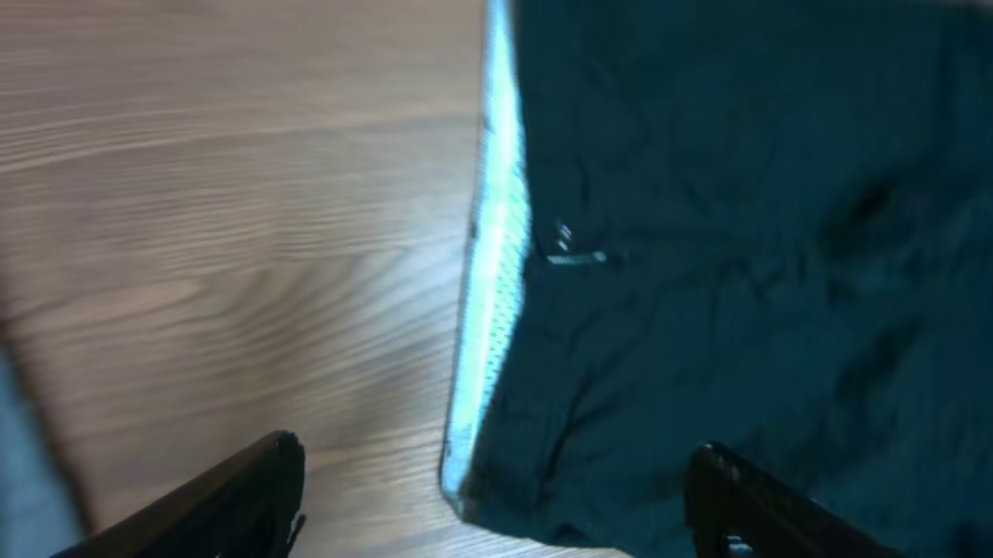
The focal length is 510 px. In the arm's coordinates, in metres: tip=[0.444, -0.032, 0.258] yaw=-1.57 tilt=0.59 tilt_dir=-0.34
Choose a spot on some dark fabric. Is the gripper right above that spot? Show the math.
Dark fabric: pixel (761, 144)
Where the gripper would land: (412, 363)
Offset right in the picture ~ 0.279 m
Offset up in the picture ~ 0.180 m
Picture right, in the arm's axes = (cos(yaw), sin(yaw)) = (cos(-1.57), sin(-1.57)) = (0.001, -1.000)
Picture up, in the arm's axes = (-sin(yaw), cos(yaw)) = (1.000, 0.001)
Move = offset right * picture right + offset up * picture up = 0.279 * (0.001, -1.000) + 0.180 * (1.000, 0.001) = (0.180, -0.279) m
Target = tip + move = (0.444, -0.032) + (0.180, -0.279) = (0.624, -0.311) m
Length of the move = sqrt(0.180**2 + (-0.279)**2) = 0.332 m
Lined up (within 0.02 m)? 0.332 >= 0.02, so no
